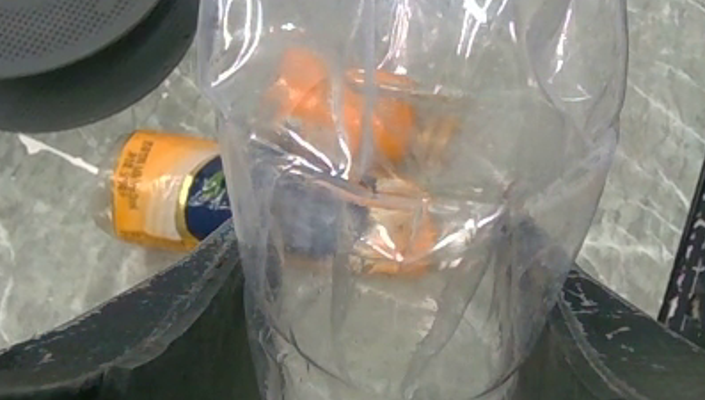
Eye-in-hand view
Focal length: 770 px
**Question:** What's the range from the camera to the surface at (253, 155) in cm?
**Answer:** Around 9.1cm

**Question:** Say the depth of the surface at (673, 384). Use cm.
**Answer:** Around 6.9cm

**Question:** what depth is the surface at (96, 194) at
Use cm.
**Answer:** Around 51.6cm

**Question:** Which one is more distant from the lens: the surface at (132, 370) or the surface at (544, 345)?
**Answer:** The surface at (544, 345)

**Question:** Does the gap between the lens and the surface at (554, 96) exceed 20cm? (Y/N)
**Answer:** N

